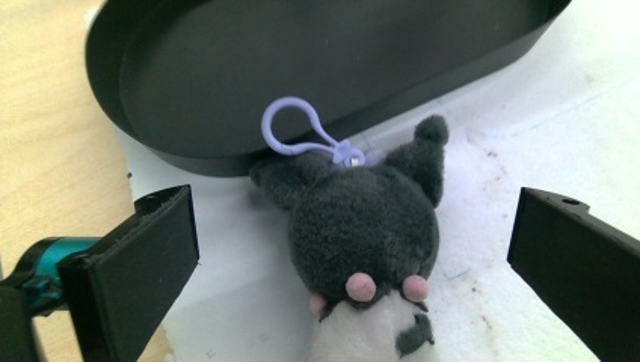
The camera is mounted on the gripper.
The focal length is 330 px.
Operator: Tell me how far into the scene the spot at pixel <216, 177> sits, measured from the camera. Answer in mm. A rough figure will do. Use a full sentence.
Robot: In camera coordinates, the spot at pixel <216, 177> has a depth of 183 mm.
Operator: Please report the distance between the lens and the spot at pixel <446, 150>. Answer in mm. A rough figure will do. Use a full sentence.
Robot: Measured from the camera, the spot at pixel <446, 150> is 187 mm away.
Operator: How far is the spot at pixel <5, 195> away from the spot at pixel <488, 236>? Answer in mm. A rough figure will do. Use a full sentence.
Robot: The actual distance between the spot at pixel <5, 195> and the spot at pixel <488, 236> is close to 279 mm.
Operator: Which one is more distant from the lens: the spot at pixel <488, 236> or the spot at pixel <183, 80>? Use a full sentence.
Robot: Measured from the camera, the farther of the spot at pixel <488, 236> and the spot at pixel <183, 80> is the spot at pixel <183, 80>.
Operator: What is the distance between the camera and the spot at pixel <5, 195>? Answer in mm. A rough figure will do. Use a full sentence.
Robot: The spot at pixel <5, 195> has a depth from the camera of 196 mm.
Operator: Give me the range from the camera to the spot at pixel <276, 227>. Answer in mm. A rough figure will do. Use a full sentence.
Robot: Measured from the camera, the spot at pixel <276, 227> is 174 mm away.
Operator: How far away does the spot at pixel <212, 61> sit from the point where this was shot? Answer in mm. A rough figure will do. Use a full sentence.
Robot: The z-distance from the camera to the spot at pixel <212, 61> is 206 mm.
Operator: Please estimate how far the spot at pixel <446, 150> lies from the spot at pixel <183, 80>. Answer in mm. A rough figure will do. Use a full sentence.
Robot: distance from the spot at pixel <446, 150> to the spot at pixel <183, 80> is roughly 163 mm
